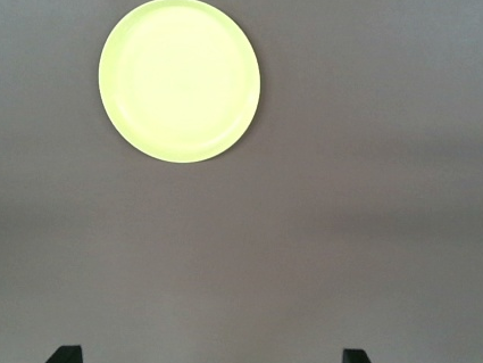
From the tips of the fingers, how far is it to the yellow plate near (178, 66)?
The yellow plate near (178, 66) is 413 millimetres away.
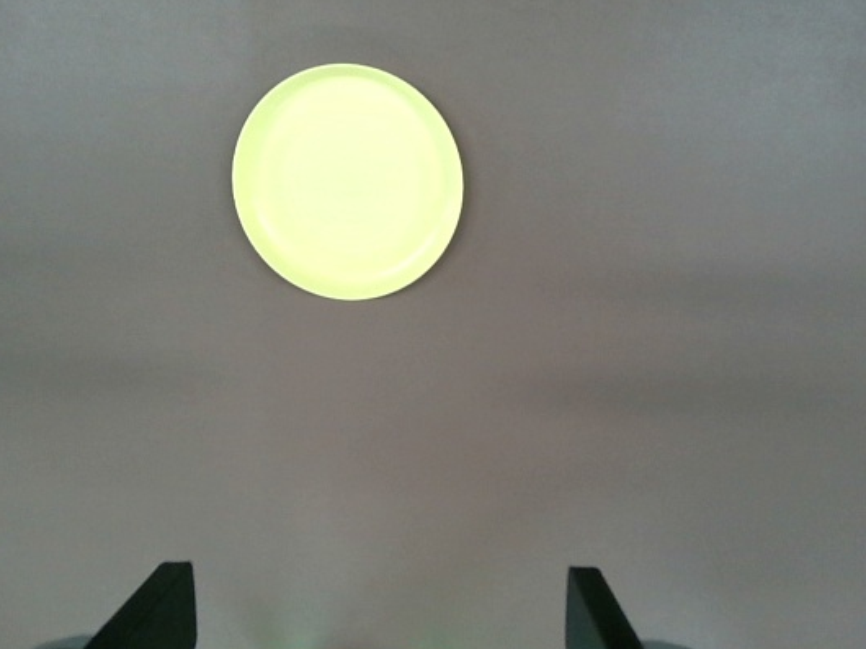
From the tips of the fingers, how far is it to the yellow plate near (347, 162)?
The yellow plate near (347, 162) is 413 millimetres away.
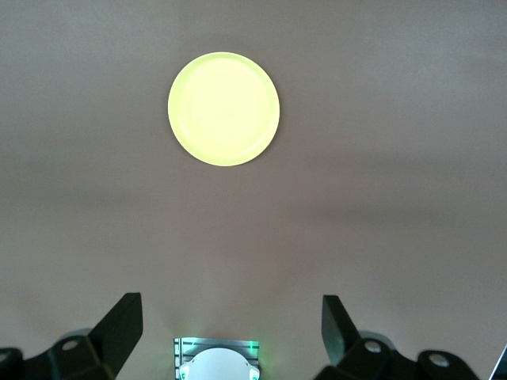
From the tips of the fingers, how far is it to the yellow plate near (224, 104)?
The yellow plate near (224, 104) is 411 millimetres away.
